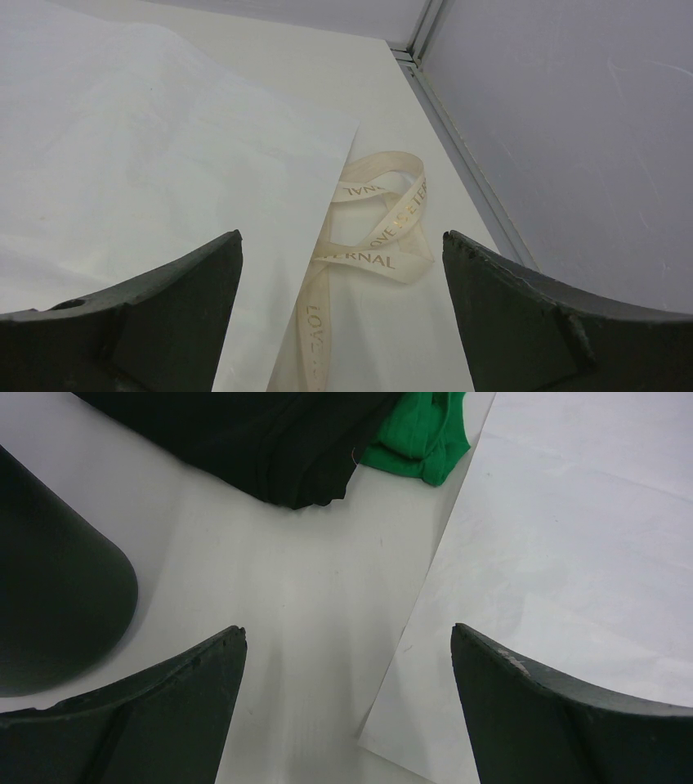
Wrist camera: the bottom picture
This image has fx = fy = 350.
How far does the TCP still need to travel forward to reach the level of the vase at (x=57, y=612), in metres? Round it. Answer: About 0.01 m along the axis.
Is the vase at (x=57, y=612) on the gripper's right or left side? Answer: It's left for the vase at (x=57, y=612).
